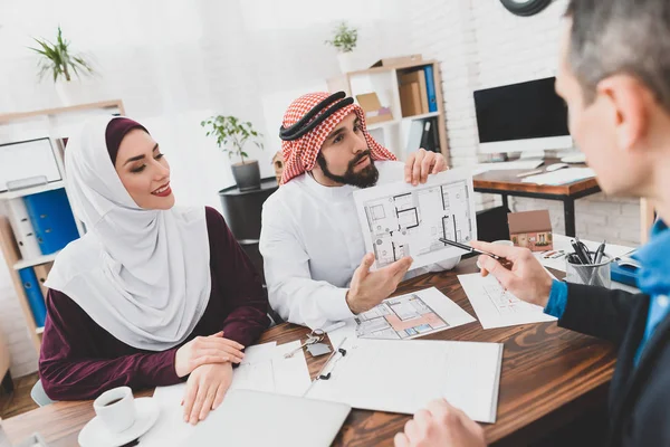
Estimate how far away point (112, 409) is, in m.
0.858
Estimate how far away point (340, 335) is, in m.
1.121
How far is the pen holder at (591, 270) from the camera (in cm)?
107.9
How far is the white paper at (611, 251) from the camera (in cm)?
135.0
